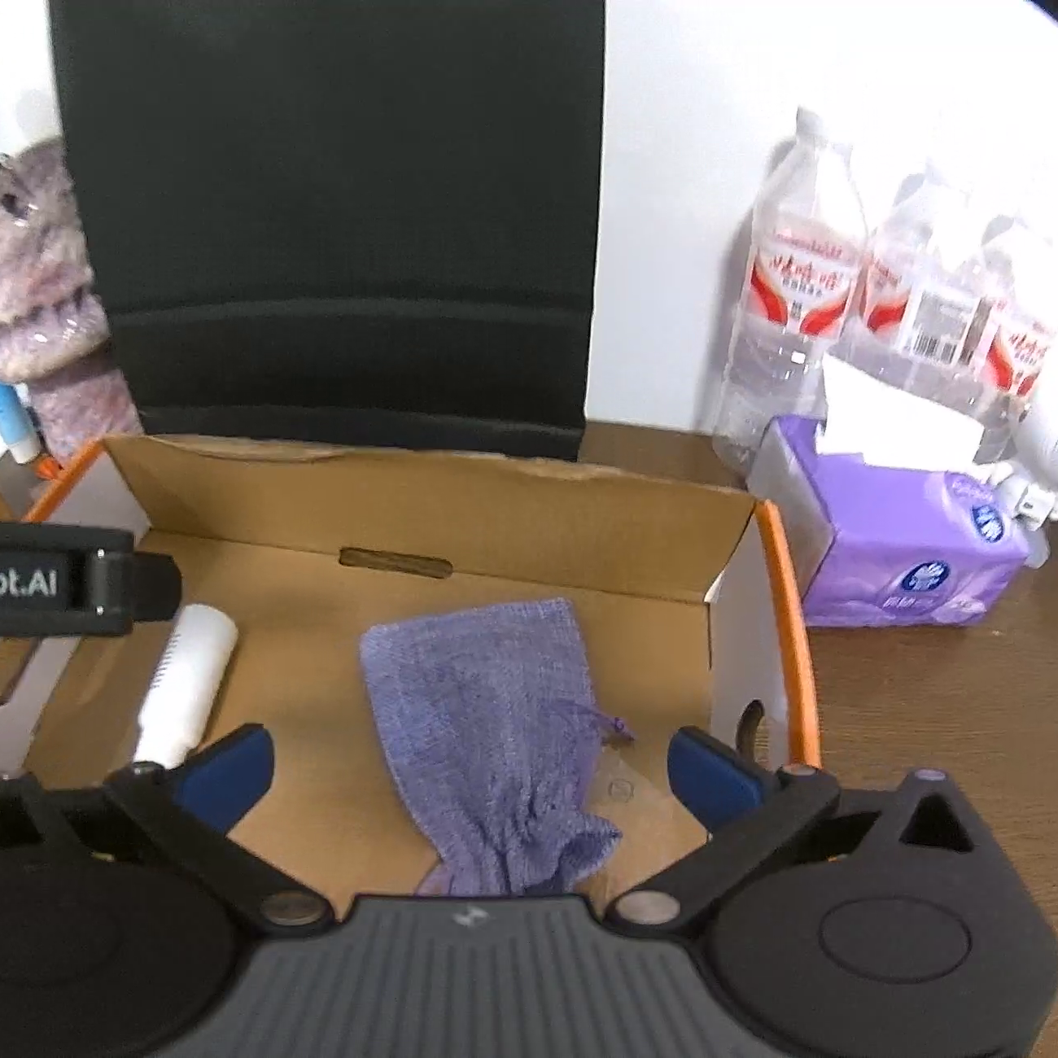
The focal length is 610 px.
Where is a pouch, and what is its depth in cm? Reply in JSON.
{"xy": [485, 733], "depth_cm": 22.0}
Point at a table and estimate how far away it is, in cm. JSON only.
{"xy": [961, 733], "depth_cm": 22.4}
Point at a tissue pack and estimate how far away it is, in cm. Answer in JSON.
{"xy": [904, 554], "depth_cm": 22.5}
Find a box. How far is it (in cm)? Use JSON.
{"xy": [758, 619], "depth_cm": 21.3}
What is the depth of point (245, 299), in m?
0.244
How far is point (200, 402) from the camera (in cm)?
29.6
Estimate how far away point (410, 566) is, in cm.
30.1
